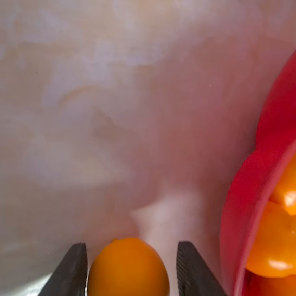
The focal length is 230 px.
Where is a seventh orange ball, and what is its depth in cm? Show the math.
Position in the image: (129, 289)
Edges: (87, 289), (169, 289)
Span in pixels = 169 - 87 = 82 px
Physical span ~ 3.1 cm
Distance from the camera = focal length * physical span / span in pixels = 230 * 3.1 / 82 = 8.7 cm
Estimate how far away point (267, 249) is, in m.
0.11
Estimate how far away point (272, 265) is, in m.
0.11
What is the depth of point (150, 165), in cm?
11.1
